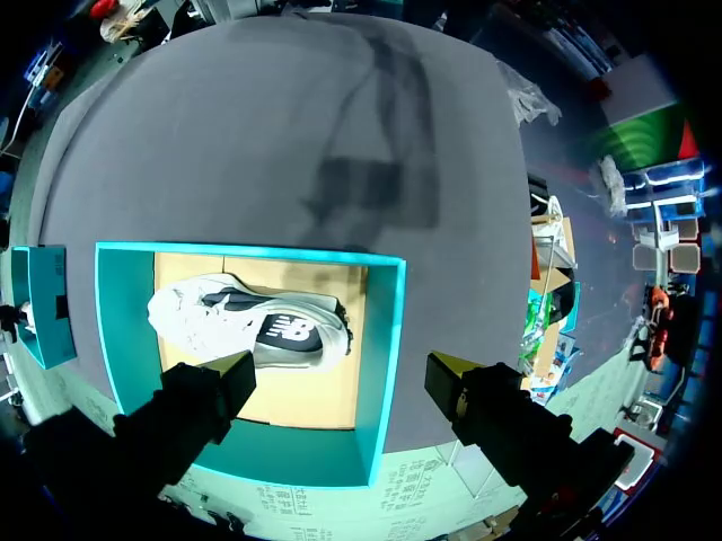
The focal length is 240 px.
* **larger camera distance the shoe near <226, 321> or the surface at <487, 113>:** surface at <487, 113>
* **viewer distance to the surface at <508, 115> (cm):** 37
* **the box near <384, 338> depth from viewpoint (cm):** 24
* **range to the surface at <405, 457> (cm):** 124
* **direct distance the box near <384, 338>–the shoe near <226, 321> (cm):** 17
* **the surface at <282, 306> depth value (cm):** 25
* **viewer distance to the surface at <248, 112> (cm):** 31
* **the surface at <332, 276> range from camera (cm):** 34
